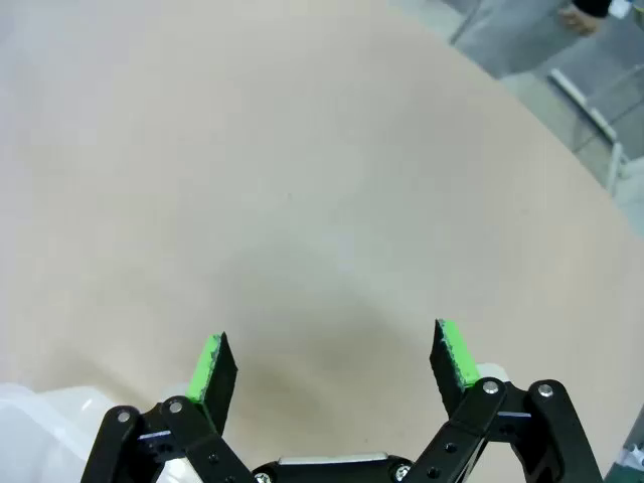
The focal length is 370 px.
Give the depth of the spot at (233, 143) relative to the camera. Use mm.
About 260 mm
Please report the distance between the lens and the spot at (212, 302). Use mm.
About 243 mm
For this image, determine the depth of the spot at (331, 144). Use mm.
About 270 mm
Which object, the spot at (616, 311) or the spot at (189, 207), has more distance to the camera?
The spot at (616, 311)
